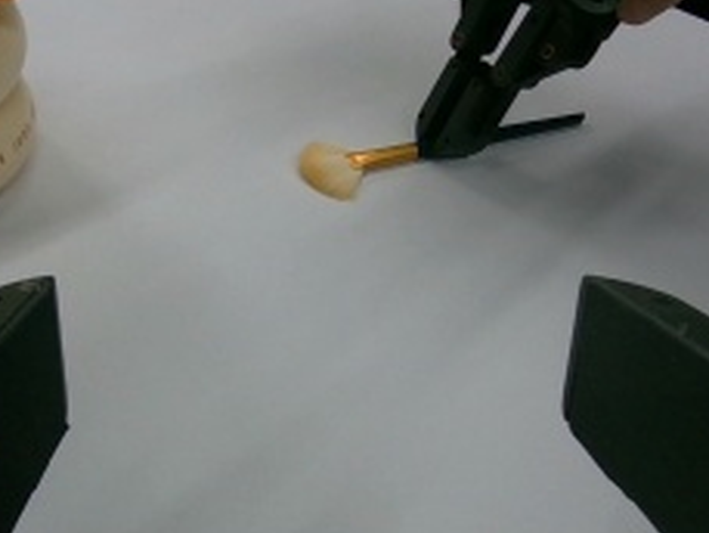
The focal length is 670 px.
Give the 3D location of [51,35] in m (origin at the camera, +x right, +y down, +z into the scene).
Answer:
(-0.150, -0.114, 0.314)

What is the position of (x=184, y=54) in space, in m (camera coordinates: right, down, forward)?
(-0.086, -0.107, 0.330)

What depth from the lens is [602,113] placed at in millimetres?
381

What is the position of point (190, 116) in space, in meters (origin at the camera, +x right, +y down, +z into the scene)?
(-0.074, -0.067, 0.295)

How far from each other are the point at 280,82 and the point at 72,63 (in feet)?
0.327

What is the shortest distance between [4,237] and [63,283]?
31 millimetres

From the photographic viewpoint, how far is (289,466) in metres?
0.190

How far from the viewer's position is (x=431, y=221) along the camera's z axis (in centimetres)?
28.2

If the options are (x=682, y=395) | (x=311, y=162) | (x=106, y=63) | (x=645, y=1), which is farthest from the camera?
(x=106, y=63)

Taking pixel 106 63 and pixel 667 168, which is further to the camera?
pixel 667 168

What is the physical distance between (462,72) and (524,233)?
7.3 centimetres

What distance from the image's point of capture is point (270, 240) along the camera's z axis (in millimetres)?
252

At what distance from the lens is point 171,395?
0.196 meters

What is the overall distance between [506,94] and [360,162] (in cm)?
6.5

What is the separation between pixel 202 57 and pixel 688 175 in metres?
0.248

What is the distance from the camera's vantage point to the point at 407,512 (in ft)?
0.622

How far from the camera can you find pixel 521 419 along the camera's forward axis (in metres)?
0.223

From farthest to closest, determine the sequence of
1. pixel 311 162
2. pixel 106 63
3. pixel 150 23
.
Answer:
pixel 150 23 → pixel 106 63 → pixel 311 162

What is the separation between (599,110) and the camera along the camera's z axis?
0.384m

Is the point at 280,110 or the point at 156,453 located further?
the point at 280,110

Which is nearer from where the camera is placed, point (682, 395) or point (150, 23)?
point (682, 395)

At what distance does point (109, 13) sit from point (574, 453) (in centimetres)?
30.0

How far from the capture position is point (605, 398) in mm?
98
